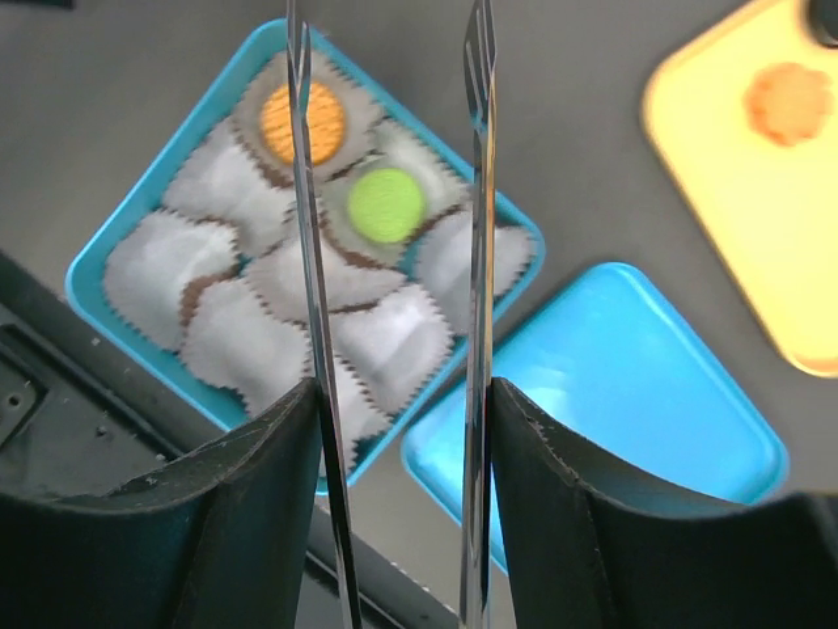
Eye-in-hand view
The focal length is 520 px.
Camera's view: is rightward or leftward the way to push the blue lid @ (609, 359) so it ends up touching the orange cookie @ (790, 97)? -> rightward
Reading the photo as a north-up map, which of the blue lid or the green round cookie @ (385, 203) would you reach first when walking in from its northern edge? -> the green round cookie
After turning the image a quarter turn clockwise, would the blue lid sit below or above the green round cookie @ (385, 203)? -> below
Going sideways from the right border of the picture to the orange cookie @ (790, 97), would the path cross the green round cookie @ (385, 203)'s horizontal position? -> no
